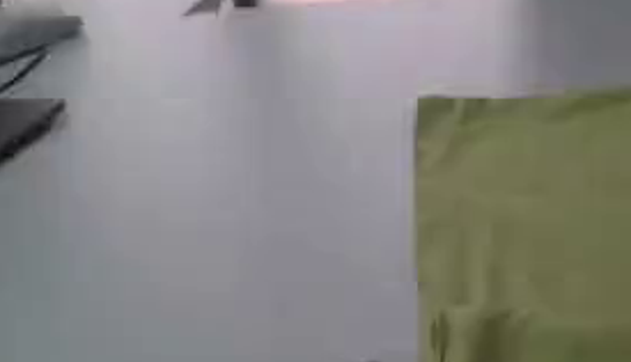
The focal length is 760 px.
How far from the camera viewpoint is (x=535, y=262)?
1.022 ft

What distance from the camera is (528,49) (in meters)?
0.534

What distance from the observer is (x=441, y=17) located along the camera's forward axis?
0.632 meters

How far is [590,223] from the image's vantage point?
32.9 cm

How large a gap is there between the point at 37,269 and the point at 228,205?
9.9 centimetres

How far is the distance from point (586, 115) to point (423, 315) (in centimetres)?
19.0

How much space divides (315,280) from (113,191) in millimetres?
170

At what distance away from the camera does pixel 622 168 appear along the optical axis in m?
0.363

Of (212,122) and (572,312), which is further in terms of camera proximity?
(212,122)

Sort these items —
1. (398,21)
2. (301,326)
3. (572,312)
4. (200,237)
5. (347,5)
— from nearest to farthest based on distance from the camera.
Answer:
(572,312), (301,326), (200,237), (398,21), (347,5)

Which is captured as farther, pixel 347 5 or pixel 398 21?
pixel 347 5

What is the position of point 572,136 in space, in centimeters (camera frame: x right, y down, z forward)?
(14.1, -2.5, 40.4)

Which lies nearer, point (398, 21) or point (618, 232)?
point (618, 232)

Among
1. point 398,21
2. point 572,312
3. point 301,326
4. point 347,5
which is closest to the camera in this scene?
point 572,312

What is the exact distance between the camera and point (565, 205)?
344mm

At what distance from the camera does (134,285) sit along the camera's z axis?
36.0cm

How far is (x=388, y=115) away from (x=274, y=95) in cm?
10.2

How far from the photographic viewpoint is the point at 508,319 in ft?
0.901

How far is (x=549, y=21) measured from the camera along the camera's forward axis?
575 mm

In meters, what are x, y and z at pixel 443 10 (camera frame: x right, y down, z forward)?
(0.111, -0.146, 0.644)

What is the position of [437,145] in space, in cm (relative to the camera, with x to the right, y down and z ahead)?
(6.8, -2.0, 41.9)

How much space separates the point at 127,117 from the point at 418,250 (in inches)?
11.54

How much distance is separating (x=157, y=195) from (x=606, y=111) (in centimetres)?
26.1
